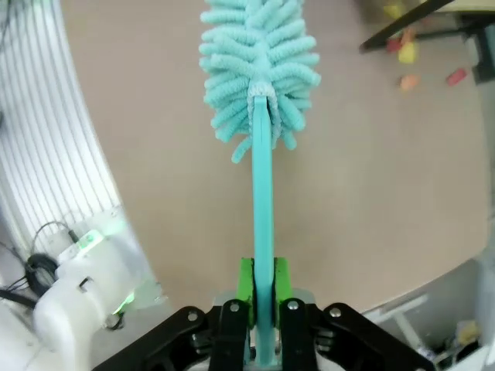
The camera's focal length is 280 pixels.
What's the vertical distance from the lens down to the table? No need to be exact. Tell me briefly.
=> The camera is at 36 cm.
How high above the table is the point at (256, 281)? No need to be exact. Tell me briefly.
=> It's 25 cm up.
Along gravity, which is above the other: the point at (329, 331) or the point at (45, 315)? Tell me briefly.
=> The point at (329, 331) is higher.
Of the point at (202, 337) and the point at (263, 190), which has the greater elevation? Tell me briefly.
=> It's the point at (202, 337).
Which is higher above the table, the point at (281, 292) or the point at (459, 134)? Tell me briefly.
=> The point at (281, 292) is higher.
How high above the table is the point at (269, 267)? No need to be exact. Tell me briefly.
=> It's 25 cm up.
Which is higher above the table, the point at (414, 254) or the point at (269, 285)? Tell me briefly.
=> It's the point at (269, 285).
